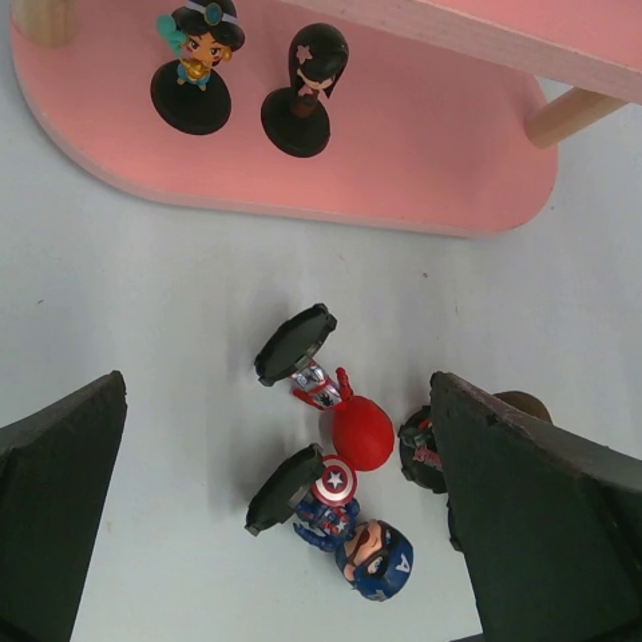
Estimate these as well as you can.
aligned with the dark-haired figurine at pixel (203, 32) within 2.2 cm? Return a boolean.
false
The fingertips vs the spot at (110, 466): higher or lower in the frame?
higher
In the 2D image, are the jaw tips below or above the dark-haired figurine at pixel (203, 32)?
below
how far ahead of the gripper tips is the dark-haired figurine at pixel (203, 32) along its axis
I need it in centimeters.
about 19.2 cm
